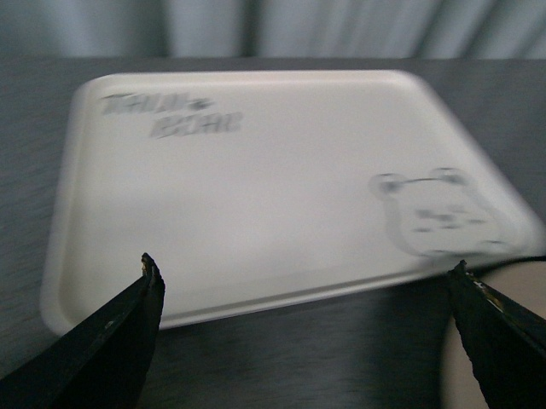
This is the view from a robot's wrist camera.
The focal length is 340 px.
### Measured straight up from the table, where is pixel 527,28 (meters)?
Its height is 0.056 meters.

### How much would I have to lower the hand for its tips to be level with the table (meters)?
I'd estimate 0.128 meters.

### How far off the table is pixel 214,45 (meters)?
Its height is 0.017 meters.

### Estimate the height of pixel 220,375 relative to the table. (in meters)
It's 0.000 meters up.

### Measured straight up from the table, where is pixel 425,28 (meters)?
Its height is 0.053 meters.

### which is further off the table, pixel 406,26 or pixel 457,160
Pixel 406,26 is higher.

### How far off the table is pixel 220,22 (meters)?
It's 0.046 meters up.

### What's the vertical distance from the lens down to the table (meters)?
It's 0.218 meters up.

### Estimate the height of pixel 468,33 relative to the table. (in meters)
It's 0.048 meters up.

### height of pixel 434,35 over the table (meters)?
It's 0.044 meters up.

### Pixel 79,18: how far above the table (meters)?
Its height is 0.040 meters.

